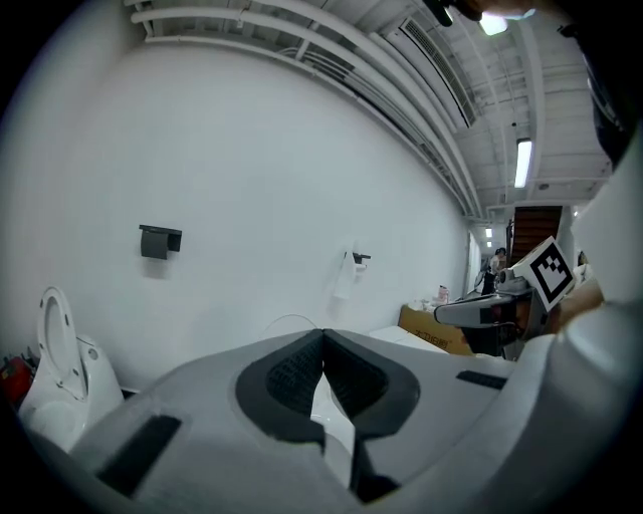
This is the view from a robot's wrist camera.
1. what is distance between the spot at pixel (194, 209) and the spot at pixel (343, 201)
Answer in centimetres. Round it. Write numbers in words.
ninety centimetres
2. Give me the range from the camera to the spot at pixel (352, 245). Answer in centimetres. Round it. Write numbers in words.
one hundred nine centimetres
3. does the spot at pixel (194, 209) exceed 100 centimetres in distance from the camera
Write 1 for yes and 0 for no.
0
